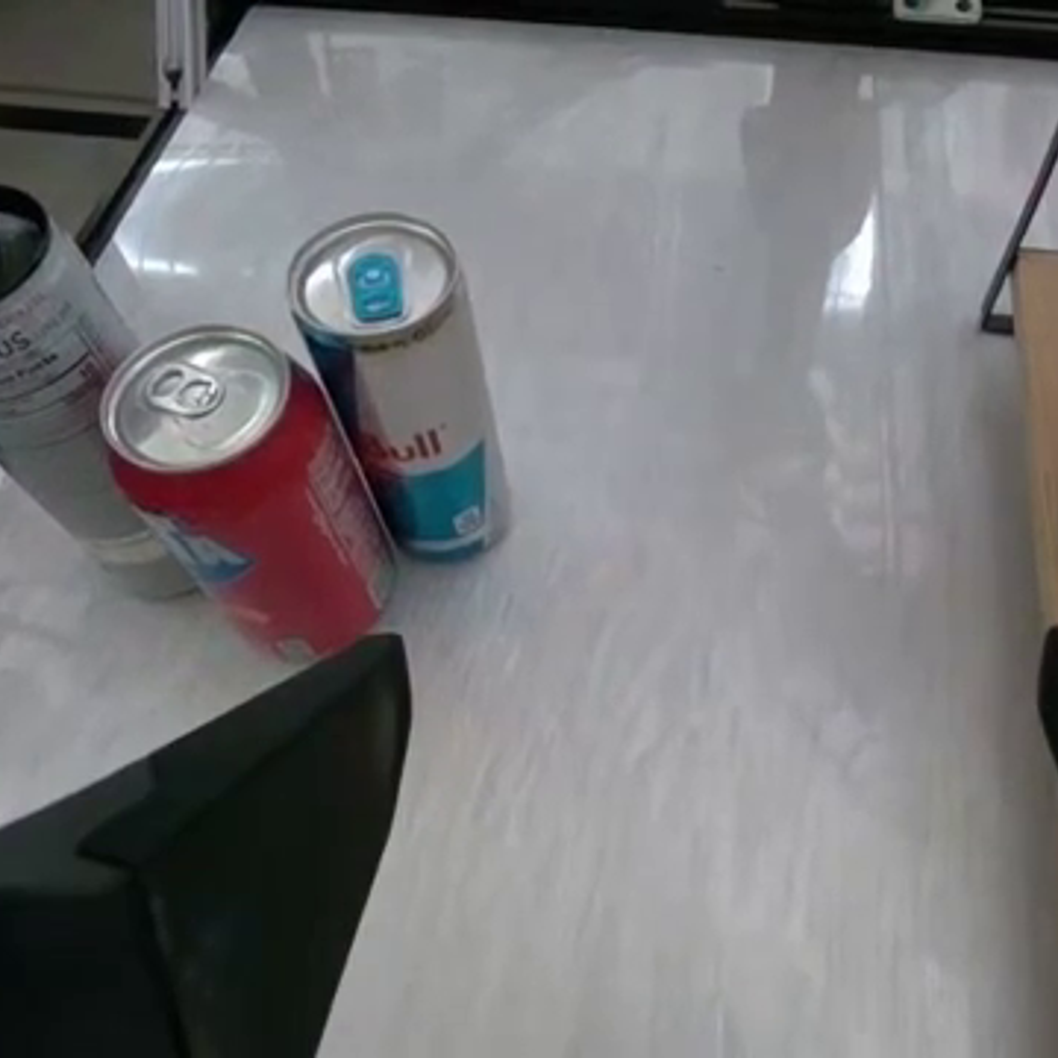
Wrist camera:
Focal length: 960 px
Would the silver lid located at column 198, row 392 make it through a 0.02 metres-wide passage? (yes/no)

no

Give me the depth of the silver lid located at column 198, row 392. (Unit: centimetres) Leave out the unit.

27.0

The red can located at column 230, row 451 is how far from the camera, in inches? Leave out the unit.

10.2

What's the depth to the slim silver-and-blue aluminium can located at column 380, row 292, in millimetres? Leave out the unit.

276

